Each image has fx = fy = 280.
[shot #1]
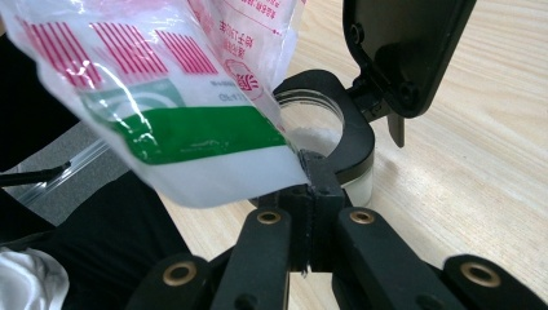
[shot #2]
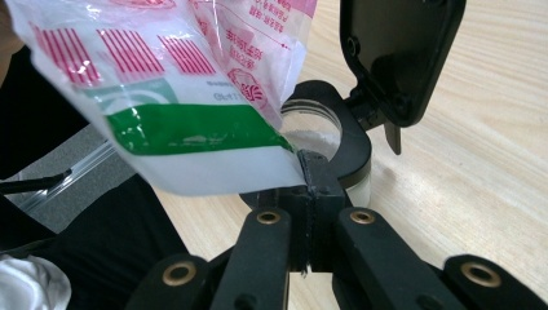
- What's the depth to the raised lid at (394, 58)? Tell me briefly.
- 12.0 cm or so.
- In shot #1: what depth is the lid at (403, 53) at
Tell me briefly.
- I'd say 11.3 cm.
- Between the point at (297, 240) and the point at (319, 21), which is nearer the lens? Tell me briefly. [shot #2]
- The point at (297, 240) is nearer the lens.
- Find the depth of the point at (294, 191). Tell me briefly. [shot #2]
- About 8.3 cm.
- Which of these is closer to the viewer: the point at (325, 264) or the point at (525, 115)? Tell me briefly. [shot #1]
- The point at (325, 264) is closer.
